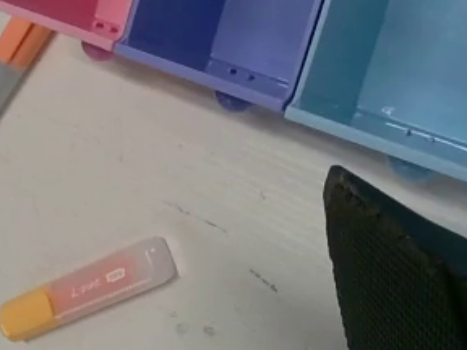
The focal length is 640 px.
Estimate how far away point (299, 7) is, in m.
0.287
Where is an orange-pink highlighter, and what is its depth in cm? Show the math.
Pixel: (89, 287)
Edge pixels: (76, 269), (95, 314)
Size in the image = √((95 - 76)² + (314 - 269)²) = 49 px
Real size ≈ 2.5 cm
Depth = focal length × real size / size in the image = 640 × 2.5 / 49 = 32.7 cm
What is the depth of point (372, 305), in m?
0.114
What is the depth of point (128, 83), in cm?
33.7
